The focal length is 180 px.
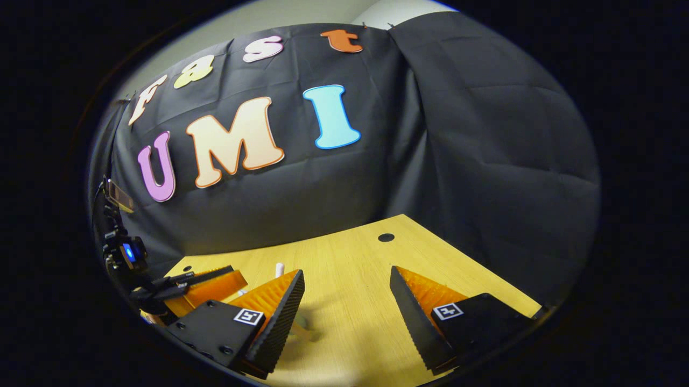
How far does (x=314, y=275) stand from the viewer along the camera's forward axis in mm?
384

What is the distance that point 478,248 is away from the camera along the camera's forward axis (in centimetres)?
53.7

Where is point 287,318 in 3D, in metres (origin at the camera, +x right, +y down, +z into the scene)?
(-0.038, 0.091, 0.083)

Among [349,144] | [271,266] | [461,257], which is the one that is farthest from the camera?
[349,144]

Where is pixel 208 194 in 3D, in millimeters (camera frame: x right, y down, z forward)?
(-522, -14, 503)

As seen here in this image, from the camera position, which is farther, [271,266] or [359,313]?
[271,266]

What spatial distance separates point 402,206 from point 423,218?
5.79 inches

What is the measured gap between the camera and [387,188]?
2.225 feet

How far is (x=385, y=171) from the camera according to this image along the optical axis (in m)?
0.66

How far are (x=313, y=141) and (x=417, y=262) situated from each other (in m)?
0.53

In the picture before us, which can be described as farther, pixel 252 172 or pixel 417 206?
pixel 417 206

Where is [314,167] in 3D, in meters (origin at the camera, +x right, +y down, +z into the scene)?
(-0.108, -0.119, 0.585)

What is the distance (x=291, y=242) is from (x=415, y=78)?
0.99 m

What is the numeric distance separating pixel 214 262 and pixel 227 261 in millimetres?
79

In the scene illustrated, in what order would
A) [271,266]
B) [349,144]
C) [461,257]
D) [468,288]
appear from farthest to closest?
[349,144] > [271,266] > [461,257] > [468,288]

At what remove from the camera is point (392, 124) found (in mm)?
621

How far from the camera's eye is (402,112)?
621 mm

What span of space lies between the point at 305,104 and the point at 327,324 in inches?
28.57

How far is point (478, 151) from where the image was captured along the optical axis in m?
0.46

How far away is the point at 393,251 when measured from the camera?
412 millimetres

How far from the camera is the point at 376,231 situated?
1.777ft

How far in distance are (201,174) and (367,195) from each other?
0.66 m

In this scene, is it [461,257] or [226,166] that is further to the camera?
[226,166]
